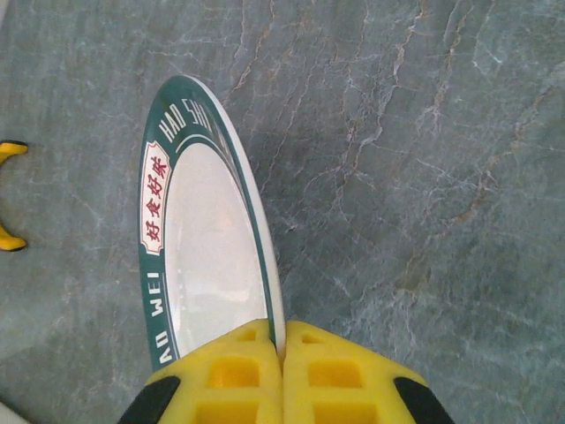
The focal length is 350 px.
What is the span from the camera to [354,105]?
168 millimetres

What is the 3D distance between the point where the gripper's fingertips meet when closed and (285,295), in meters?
0.097

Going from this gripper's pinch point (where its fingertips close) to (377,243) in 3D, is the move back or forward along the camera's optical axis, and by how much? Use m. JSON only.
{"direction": "forward", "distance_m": 0.072}

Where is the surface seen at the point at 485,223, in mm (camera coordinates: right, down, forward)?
(84, 6, 145)

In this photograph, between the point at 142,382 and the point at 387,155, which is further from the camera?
the point at 142,382

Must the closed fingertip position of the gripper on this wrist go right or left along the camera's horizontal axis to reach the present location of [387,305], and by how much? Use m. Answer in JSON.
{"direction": "right", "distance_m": 0.048}

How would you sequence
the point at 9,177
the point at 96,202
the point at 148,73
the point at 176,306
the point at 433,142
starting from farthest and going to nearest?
the point at 9,177
the point at 96,202
the point at 148,73
the point at 176,306
the point at 433,142

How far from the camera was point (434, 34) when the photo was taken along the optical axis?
151 millimetres

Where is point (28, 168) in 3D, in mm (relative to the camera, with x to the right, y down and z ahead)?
(-224, -36, 298)

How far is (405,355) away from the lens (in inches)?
6.37

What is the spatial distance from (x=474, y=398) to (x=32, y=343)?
349 millimetres

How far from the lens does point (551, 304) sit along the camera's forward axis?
0.446 ft

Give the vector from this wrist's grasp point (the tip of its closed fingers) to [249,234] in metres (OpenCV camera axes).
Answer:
(-0.014, -0.026, 0.037)

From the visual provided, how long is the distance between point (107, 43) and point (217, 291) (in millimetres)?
205

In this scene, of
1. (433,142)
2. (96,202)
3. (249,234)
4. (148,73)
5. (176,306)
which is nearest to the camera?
(249,234)

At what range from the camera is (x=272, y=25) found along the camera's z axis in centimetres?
18.6

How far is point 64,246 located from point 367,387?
29.3cm

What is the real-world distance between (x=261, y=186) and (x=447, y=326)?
115 mm

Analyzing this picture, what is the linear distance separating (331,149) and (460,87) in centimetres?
6.3

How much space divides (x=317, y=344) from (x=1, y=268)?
0.375 meters

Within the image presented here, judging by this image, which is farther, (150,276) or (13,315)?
(13,315)

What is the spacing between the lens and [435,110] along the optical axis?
0.499ft

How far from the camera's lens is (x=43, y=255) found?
293 mm

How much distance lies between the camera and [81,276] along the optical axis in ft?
0.888

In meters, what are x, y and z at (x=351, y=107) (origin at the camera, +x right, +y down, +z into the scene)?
(0.032, -0.050, 0.169)

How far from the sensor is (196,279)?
6.69 inches

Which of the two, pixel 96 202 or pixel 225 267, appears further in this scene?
pixel 96 202
